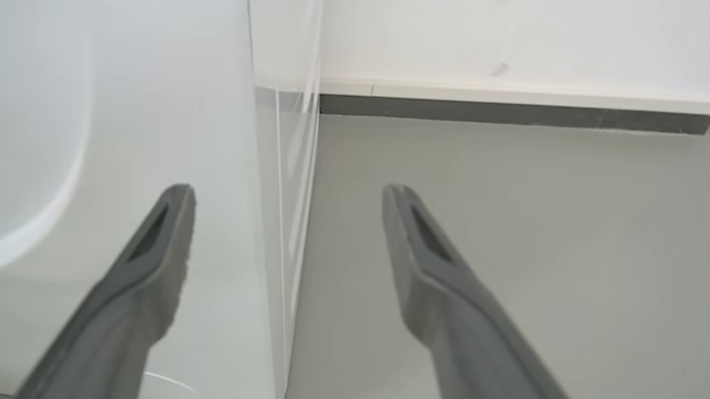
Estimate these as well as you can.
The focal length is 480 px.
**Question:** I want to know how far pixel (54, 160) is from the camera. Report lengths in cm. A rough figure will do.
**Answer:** 24 cm.

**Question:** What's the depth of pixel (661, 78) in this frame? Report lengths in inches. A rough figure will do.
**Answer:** 34 in.

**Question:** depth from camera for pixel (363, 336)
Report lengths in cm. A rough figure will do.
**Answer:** 58 cm.

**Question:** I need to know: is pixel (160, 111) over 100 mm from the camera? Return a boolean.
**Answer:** True

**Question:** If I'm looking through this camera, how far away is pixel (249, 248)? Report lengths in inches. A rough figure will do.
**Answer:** 10 in.

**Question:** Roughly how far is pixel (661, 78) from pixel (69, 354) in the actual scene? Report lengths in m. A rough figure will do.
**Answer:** 0.98 m.

